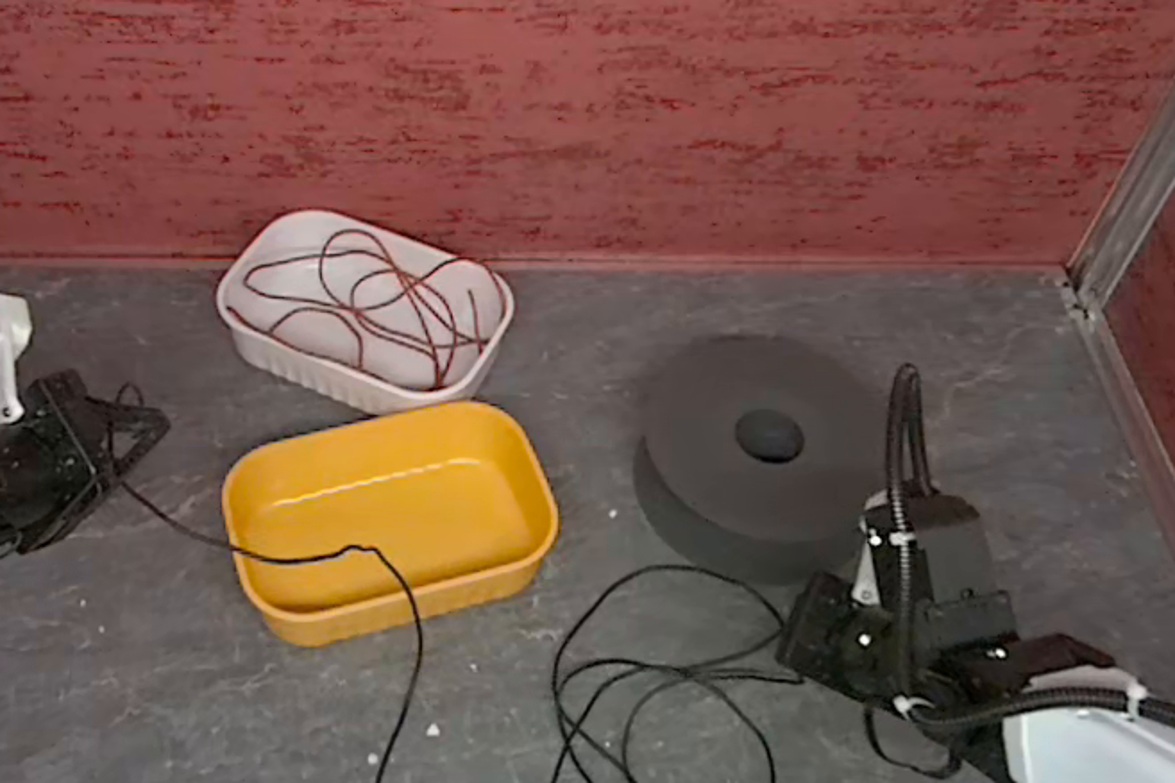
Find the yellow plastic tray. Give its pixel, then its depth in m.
(458, 503), 1.068 m
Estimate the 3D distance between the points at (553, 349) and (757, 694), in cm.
36.4
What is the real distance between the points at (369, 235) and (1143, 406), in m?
0.736
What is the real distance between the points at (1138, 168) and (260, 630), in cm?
87.1
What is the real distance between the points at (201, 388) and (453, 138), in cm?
31.5
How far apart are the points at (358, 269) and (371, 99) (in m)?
0.161
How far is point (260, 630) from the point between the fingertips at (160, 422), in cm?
25.1
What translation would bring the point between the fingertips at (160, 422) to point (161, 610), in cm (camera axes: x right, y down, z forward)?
-4.1, 15.2, 21.0
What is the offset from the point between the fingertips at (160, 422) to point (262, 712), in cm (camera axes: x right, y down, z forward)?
4.4, 21.8, 15.7
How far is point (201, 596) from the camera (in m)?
1.021
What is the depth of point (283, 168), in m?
1.186
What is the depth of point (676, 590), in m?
1.020
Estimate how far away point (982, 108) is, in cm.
112.2
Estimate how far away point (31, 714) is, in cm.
95.7
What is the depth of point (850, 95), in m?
1.115
